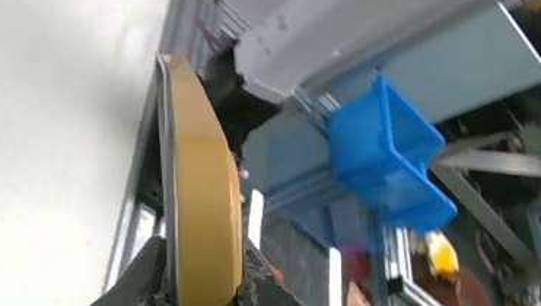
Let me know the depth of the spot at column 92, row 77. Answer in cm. Roughly 64.9 centimetres.
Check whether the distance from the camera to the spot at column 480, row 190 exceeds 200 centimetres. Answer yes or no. Yes.
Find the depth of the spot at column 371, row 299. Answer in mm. Roughly 950 millimetres.
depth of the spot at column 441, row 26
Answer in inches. Roughly 38.5 inches.
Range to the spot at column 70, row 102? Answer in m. Roughly 0.609 metres.
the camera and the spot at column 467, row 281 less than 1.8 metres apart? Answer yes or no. No.
